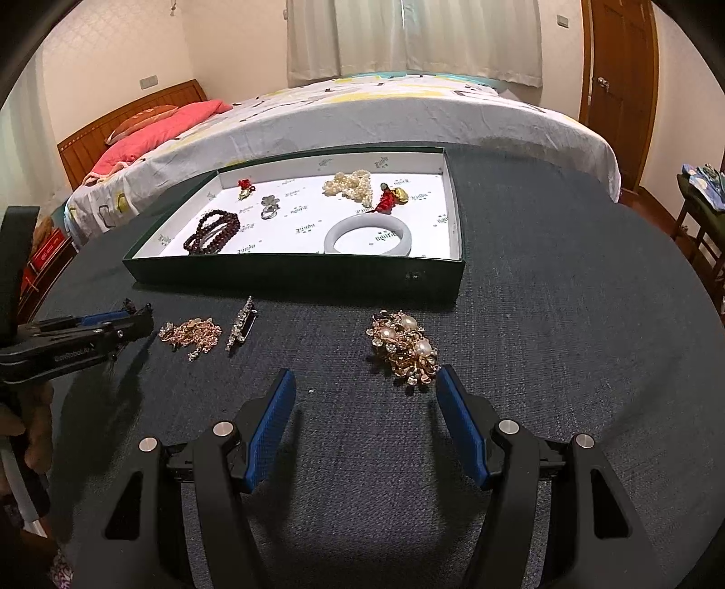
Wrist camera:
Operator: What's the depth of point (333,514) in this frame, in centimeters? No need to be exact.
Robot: In camera coordinates, point (333,514) has a depth of 10 cm.
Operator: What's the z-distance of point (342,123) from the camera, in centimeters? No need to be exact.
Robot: The distance from the camera to point (342,123) is 44 cm.
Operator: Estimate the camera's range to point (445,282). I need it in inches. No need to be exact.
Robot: Relative to the camera, point (445,282) sits at a depth of 6 in.
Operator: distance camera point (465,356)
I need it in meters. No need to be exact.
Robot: The depth of point (465,356) is 0.15 m.
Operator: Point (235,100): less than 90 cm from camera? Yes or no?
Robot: No
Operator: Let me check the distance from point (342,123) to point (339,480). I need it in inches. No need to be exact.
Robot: distance from point (342,123) to point (339,480) is roughly 21 in
